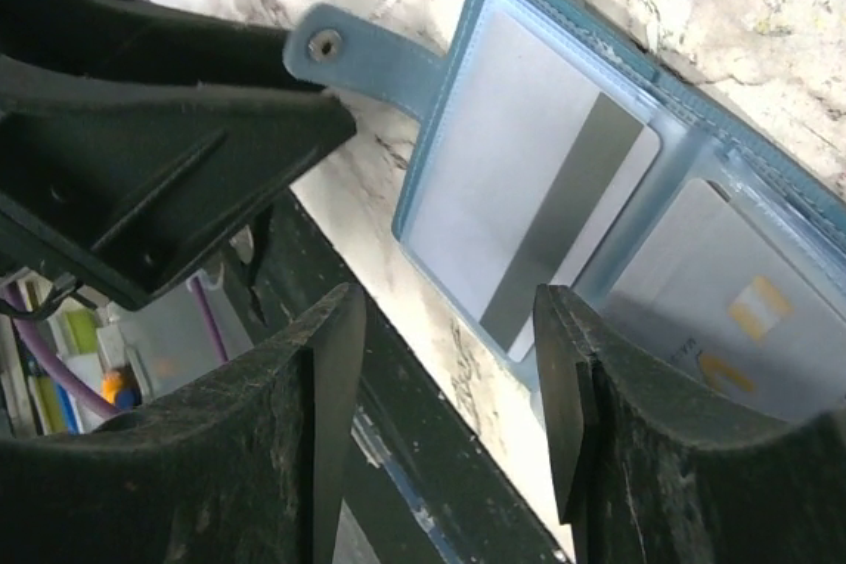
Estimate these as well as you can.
**How far is the white credit card at [542, 155] from the end of the gripper fingers? (Unit: centimeters)**
The separation between the fingertips and the white credit card at [542, 155] measures 4.1 centimeters.

